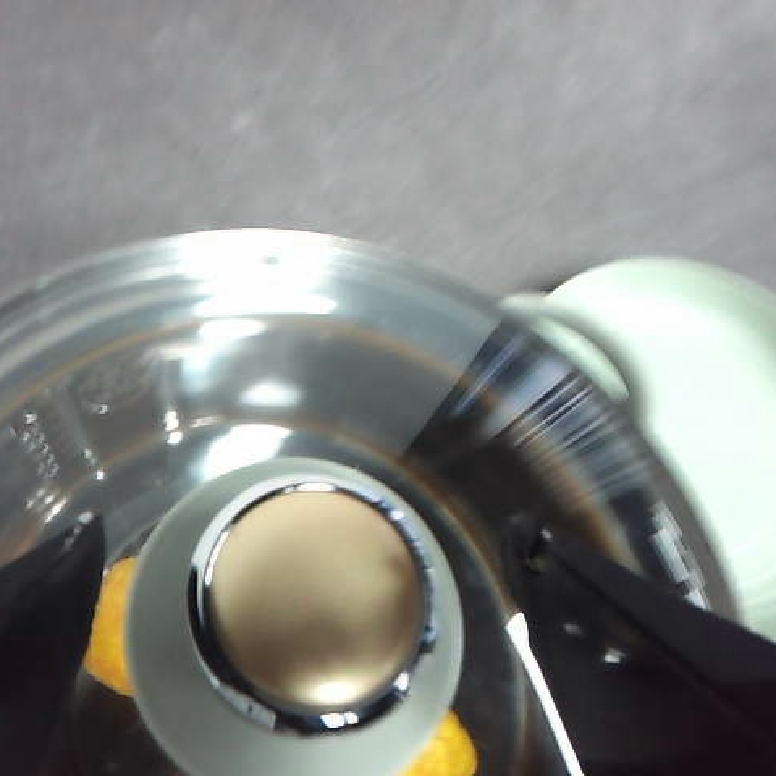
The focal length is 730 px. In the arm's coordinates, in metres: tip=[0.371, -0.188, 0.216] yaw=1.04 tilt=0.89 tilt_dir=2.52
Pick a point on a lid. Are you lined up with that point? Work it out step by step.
Lid: pixel (267, 375)
Where the gripper would land if lowered vertically: (302, 546)
Gap right in the picture: about -0.003 m
Gap up in the picture: about 0.088 m
Picture right, in the arm's axes = (cos(yaw), sin(yaw)) = (cos(1.04), sin(1.04)) = (0.506, 0.862)
Picture up, in the arm's axes = (-sin(yaw), cos(yaw)) = (-0.862, 0.506)
Move = gap right * picture right + gap up * picture up = -0.003 * (0.506, 0.862) + 0.088 * (-0.862, 0.506) = (-0.077, 0.042) m
Goal = tip + move = (0.371, -0.188) + (-0.077, 0.042) = (0.294, -0.146) m
Length of the move = sqrt((-0.077)^2 + 0.042^2) = 0.088 m
Lined up (within 0.02 m)? 0.088 >= 0.02, so no
